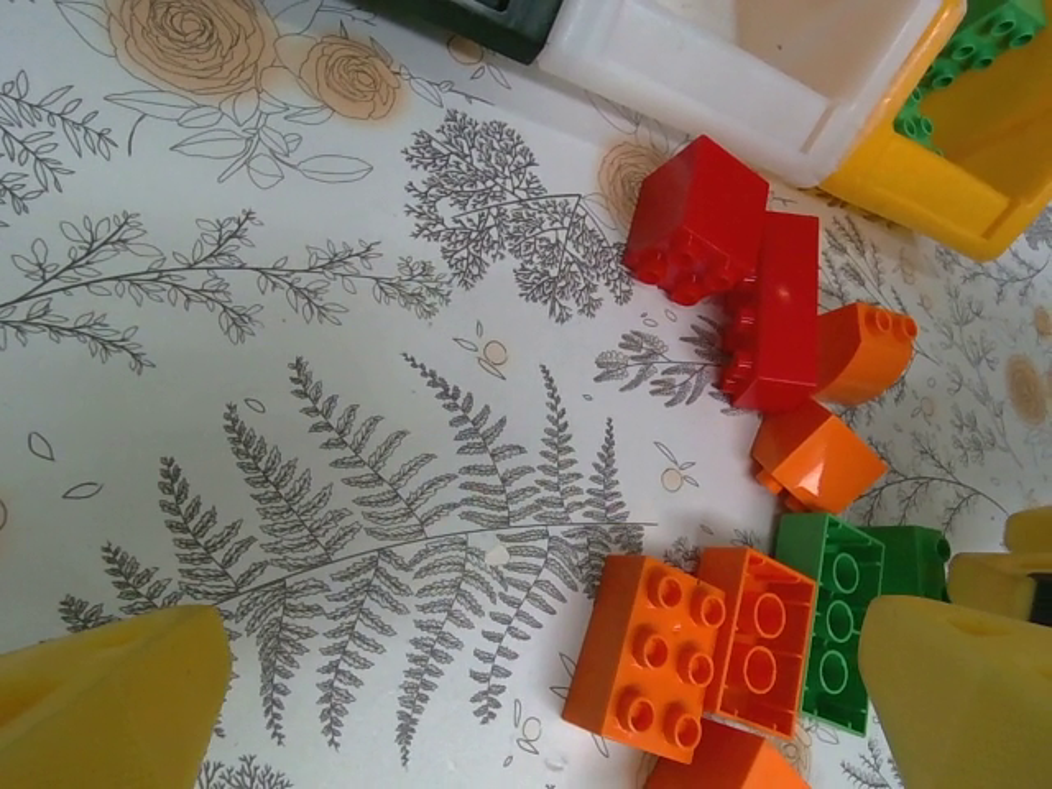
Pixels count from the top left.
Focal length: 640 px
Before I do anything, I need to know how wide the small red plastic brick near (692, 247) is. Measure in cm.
Just about 4.2 cm.
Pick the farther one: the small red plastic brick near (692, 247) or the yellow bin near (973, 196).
The yellow bin is further away.
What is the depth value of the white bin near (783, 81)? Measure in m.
The depth is 0.213 m.
